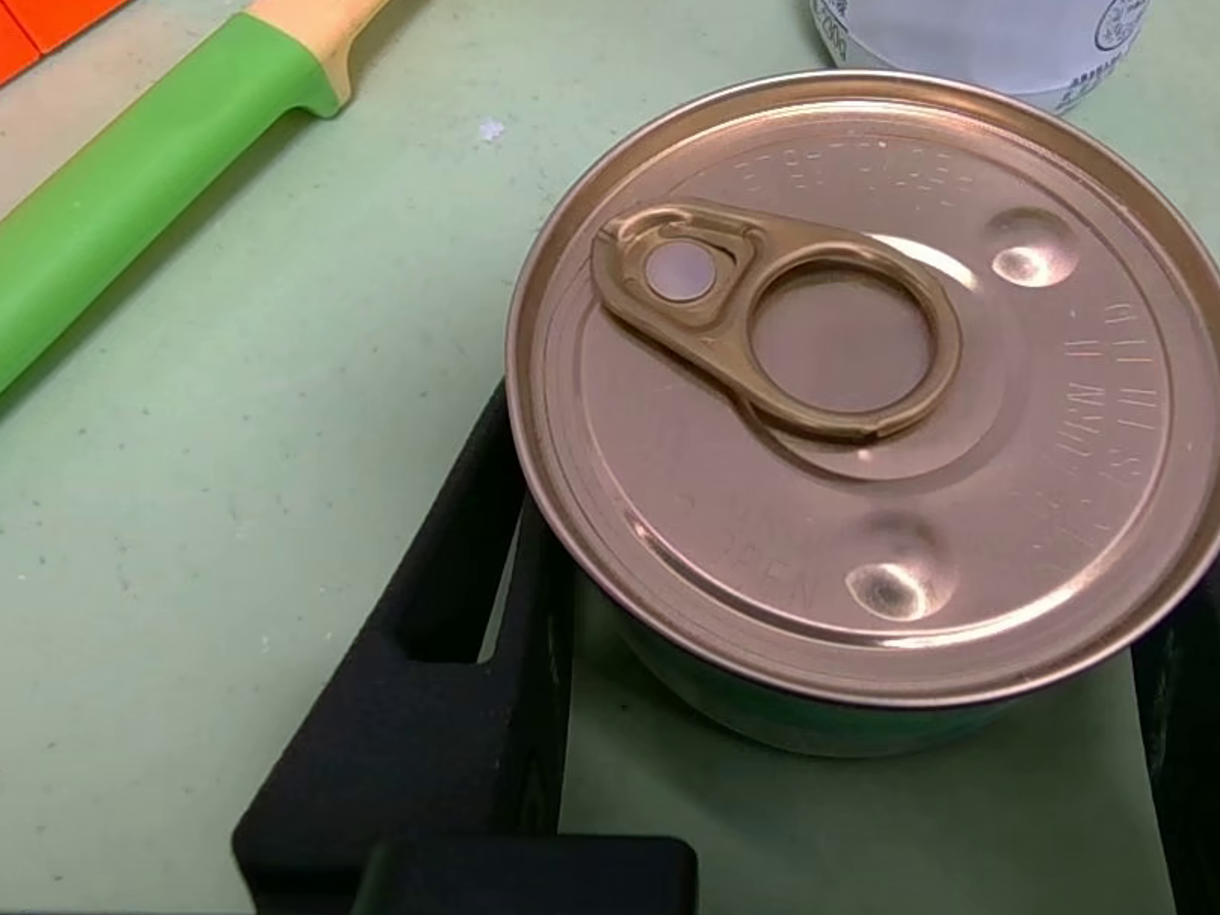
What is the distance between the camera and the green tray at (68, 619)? 12.9 centimetres
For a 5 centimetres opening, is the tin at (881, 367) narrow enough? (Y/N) N
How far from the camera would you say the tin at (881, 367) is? 10.1 centimetres
